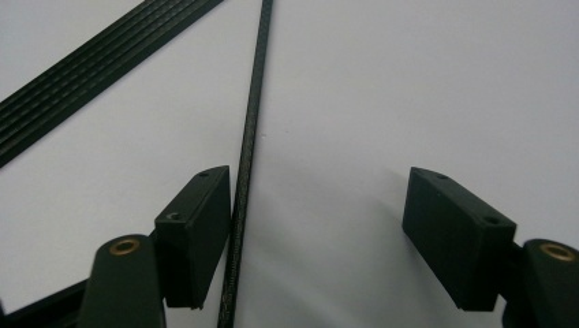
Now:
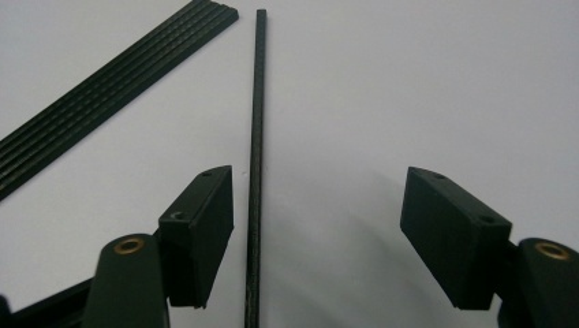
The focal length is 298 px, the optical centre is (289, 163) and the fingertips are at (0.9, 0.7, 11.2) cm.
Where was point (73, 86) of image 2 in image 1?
[57, 60]
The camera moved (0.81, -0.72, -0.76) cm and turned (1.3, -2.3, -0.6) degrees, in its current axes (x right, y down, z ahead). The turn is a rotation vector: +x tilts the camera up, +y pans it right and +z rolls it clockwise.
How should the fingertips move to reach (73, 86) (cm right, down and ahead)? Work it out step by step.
Match in image 1: (57, 60)
Lens distortion: small
Corrected for the turn = (57, 60) rotated by (-1.3, 2.3, 0.6) degrees = (78, 68)
Disparity in y = 68 - 86 = -18 px
Pixels from centre = 68 - 163 = -95 px
Depth = (focal length · move down - pixels from centre · move ahead) / disparity = (298 · (-0.72) - (-95) · (-0.76)) / (-18) = (-214.56 - 72.2) / (-18) = -286.76 / (-18) = 15.9 cm
Right of the camera ≈ -11.7 cm
Down from the camera ≈ -4.2 cm
From the fingertips = (right, down, depth) - fingertips = (-11.7, -4.2, 15.9) - (0.9, 0.7, 11.2) = (-12.6, -4.9, 4.7) cm
Would closing now pinch that exact spot? no
